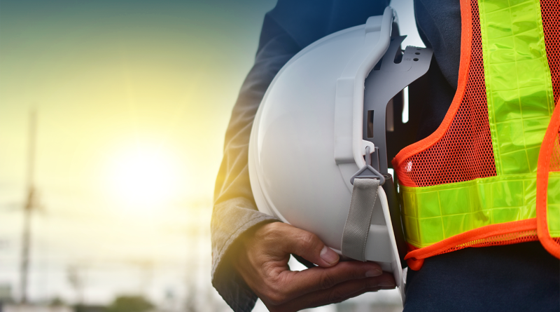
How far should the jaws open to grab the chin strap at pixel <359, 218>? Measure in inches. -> 0.9 inches
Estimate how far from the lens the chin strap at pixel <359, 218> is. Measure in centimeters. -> Maybe 44.2 centimeters.
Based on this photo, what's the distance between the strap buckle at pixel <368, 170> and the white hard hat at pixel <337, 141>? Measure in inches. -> Straight line: 1.7 inches.
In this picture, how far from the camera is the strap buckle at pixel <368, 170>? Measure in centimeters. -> Estimated at 42.4 centimeters.
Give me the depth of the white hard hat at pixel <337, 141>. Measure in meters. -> Estimated at 0.446 meters.
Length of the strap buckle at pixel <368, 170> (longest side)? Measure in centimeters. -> It's 3.6 centimeters long.
